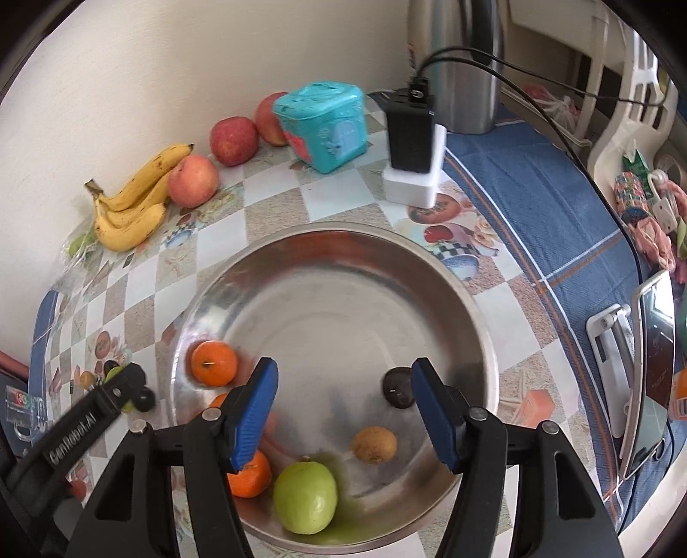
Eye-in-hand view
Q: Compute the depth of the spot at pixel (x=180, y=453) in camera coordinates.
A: Approx. 5.9 cm.
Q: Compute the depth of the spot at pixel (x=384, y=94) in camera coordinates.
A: Approx. 34.4 cm.
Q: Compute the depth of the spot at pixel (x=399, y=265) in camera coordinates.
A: Approx. 18.7 cm.
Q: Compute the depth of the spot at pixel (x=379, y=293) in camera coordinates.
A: Approx. 20.0 cm.
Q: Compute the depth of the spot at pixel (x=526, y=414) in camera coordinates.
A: Approx. 14.0 cm.
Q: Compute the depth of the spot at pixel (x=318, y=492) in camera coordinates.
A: Approx. 12.2 cm.
